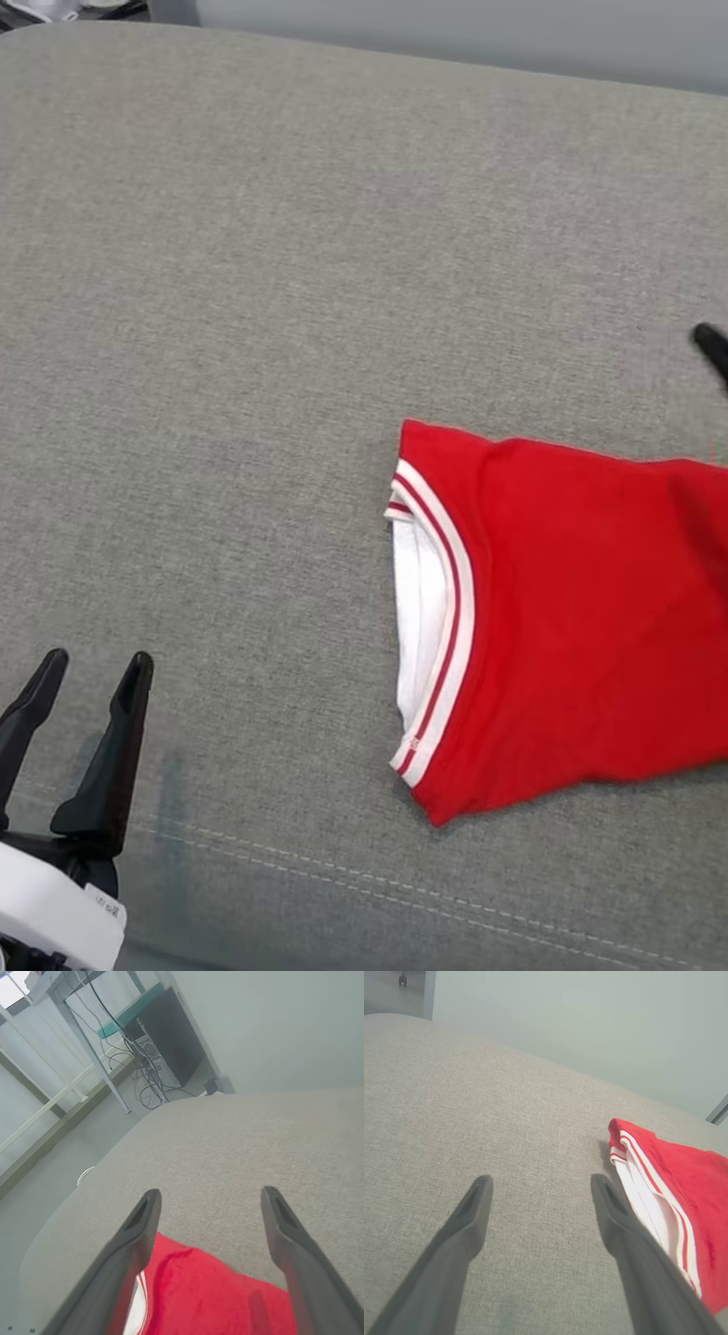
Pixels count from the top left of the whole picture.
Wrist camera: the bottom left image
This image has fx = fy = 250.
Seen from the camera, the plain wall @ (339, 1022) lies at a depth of 49.8 cm.
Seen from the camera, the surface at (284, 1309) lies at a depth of 16.8 cm.
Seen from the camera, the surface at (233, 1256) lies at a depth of 22.5 cm.
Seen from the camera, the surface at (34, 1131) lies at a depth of 184.9 cm.
